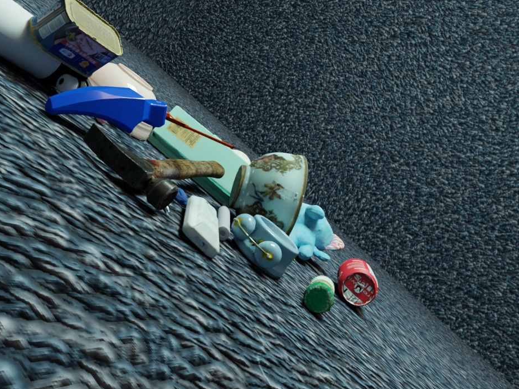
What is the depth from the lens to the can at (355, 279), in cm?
101.2
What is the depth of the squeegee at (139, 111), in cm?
63.8
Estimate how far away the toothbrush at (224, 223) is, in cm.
75.4
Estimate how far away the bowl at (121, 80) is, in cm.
84.3
